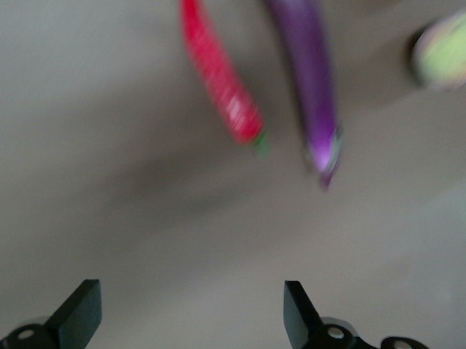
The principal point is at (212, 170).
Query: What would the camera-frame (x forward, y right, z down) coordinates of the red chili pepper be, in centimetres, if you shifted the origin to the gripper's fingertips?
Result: (13.5, 3.5, -12.0)
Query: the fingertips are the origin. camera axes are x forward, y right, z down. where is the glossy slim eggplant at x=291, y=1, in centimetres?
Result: (10.2, 7.8, -20.9)
